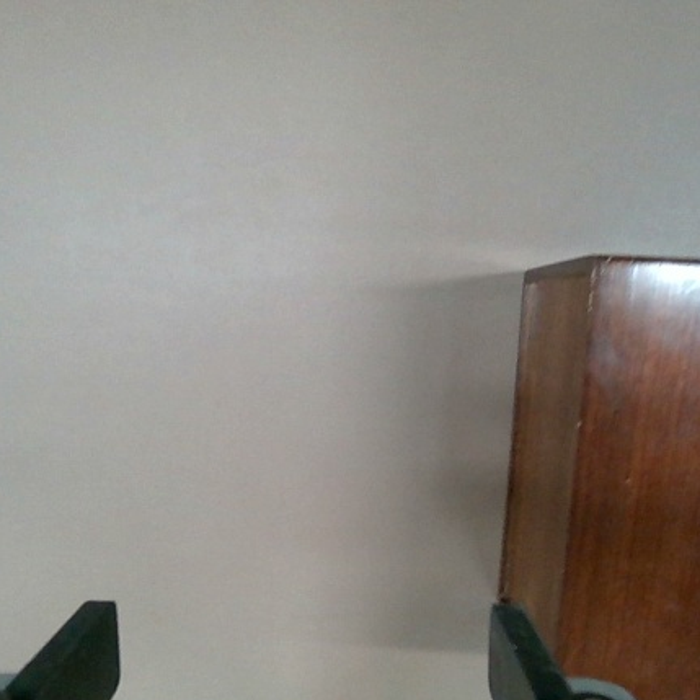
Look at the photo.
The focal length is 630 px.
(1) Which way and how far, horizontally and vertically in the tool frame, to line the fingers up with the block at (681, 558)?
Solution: To line the gripper up with the block at (681, 558) in its own frame, it should move 24.5 cm to the right and 7.3 cm down.
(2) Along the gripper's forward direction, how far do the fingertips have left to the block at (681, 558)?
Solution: The along-axis distance from the fingertips to the block works out to 26.8 cm.
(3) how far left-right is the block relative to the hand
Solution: The side-to-side move that centers the gripper on the block is 24.5 cm to the right.
